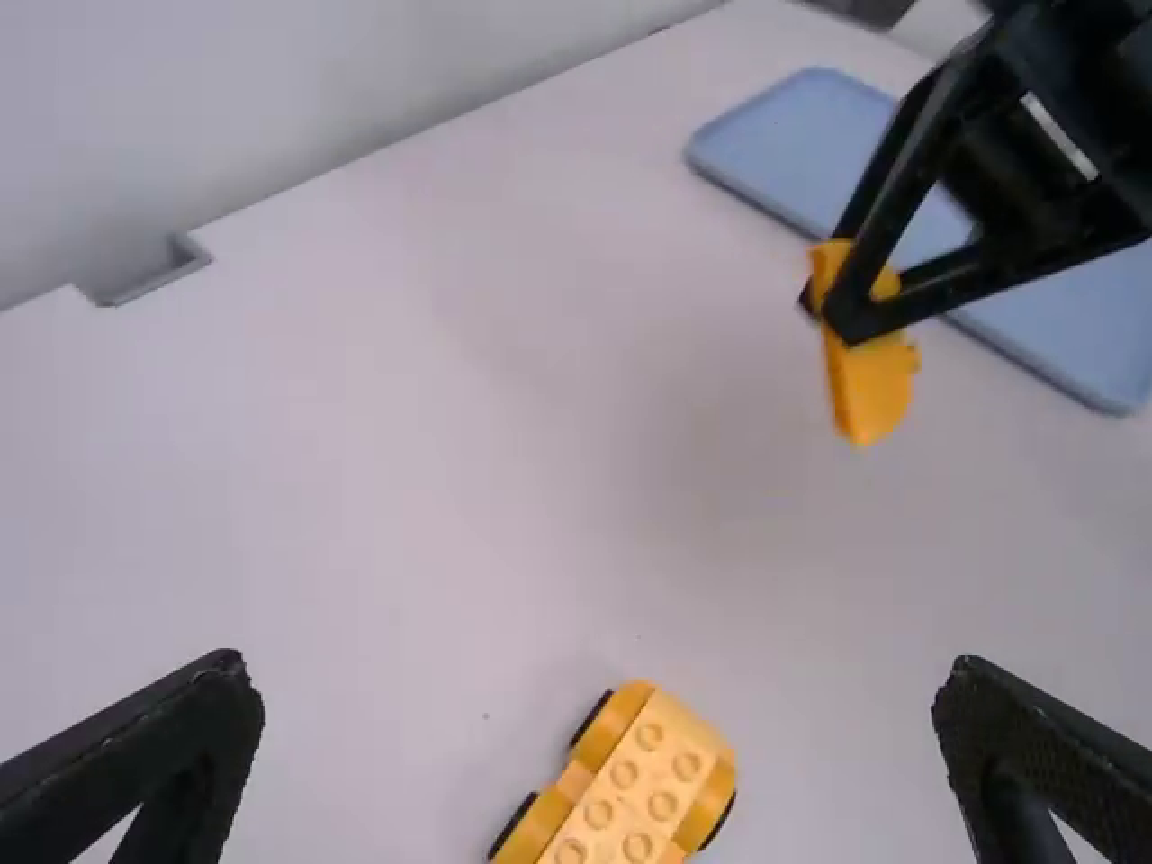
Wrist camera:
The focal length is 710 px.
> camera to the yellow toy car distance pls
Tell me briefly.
Maybe 0.241 meters.
